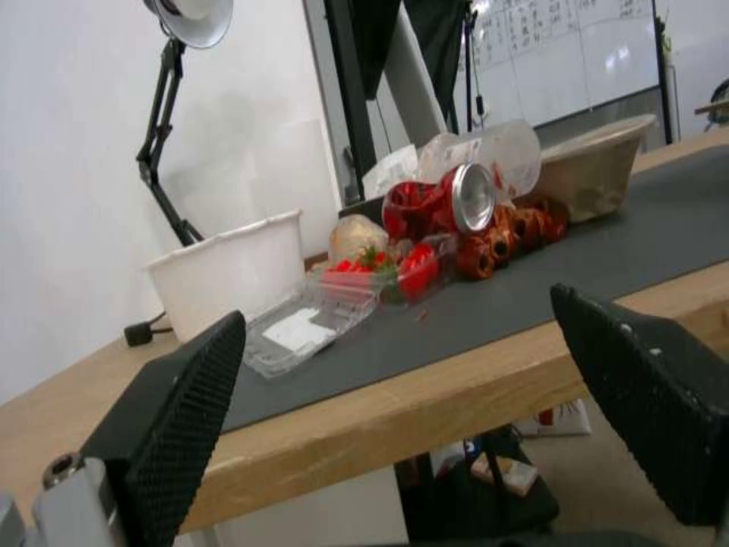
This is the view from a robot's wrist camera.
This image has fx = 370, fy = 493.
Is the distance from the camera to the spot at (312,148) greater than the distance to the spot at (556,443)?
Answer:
no
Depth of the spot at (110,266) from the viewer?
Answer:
84 cm
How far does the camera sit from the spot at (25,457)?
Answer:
31 cm
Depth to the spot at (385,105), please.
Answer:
257 cm
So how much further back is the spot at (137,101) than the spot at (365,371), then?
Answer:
55 cm
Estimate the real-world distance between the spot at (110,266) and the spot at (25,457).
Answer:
62 cm
